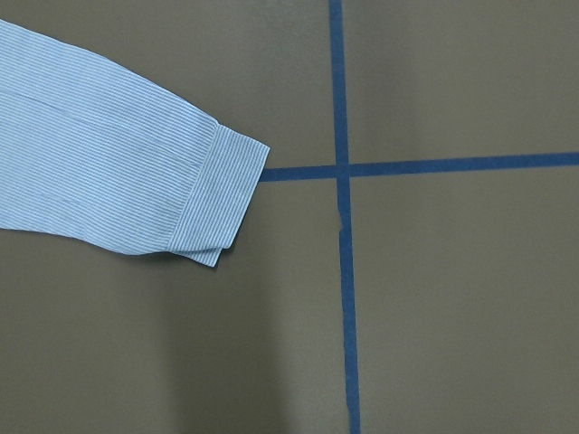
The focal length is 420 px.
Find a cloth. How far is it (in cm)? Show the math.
Pixel: (113, 165)
Opposite edges: (80, 239), (138, 75)
Span in the image = sqrt((138 - 80)^2 + (239 - 75)^2) = 174 px
True span: about 13.5 cm
Distance = focal length * true span / span in the image = 420 * 13.5 / 174 = 32.6 cm
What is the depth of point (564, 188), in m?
0.314
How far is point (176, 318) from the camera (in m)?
0.327
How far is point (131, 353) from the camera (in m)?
0.328
